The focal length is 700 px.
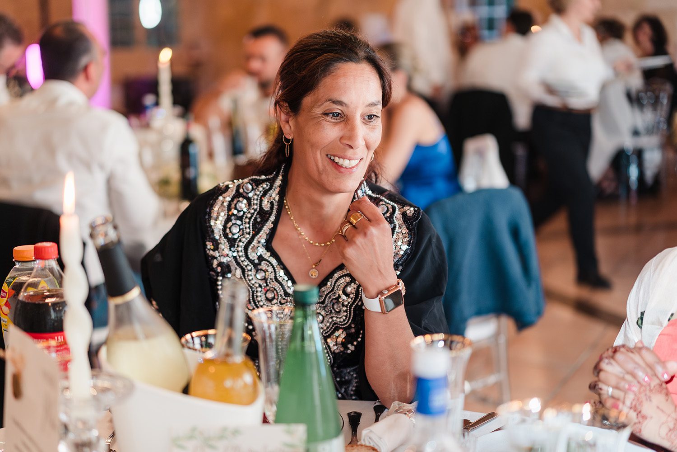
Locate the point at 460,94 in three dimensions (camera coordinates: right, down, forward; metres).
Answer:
(1.02, -1.10, 5.89)

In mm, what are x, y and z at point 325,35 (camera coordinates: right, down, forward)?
(-29, -418, 1549)

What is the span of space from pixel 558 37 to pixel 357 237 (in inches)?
152

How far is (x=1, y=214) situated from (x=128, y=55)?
7125mm

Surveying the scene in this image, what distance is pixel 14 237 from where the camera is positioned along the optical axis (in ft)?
6.23

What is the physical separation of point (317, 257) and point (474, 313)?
3.46 feet

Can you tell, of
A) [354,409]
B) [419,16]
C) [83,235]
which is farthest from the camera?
[419,16]

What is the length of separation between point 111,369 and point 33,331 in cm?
36

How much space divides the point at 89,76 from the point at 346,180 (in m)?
1.60

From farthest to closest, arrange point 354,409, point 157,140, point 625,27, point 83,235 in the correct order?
point 625,27
point 157,140
point 83,235
point 354,409

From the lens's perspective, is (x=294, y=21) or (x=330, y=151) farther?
(x=294, y=21)

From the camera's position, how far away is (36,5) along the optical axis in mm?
4426

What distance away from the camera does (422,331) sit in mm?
1367

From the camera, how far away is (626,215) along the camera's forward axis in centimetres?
641

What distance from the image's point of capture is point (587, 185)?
4.63 metres

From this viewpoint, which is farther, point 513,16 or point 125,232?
point 513,16

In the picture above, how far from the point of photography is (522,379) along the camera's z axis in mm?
3211

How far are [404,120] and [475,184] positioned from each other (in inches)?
18.2

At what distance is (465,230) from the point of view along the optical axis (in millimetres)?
2332

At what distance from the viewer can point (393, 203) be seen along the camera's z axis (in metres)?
1.54

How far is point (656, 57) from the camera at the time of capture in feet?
17.0

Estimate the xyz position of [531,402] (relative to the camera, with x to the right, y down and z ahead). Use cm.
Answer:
(21, 20, 78)

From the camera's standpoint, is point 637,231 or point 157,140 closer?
point 157,140
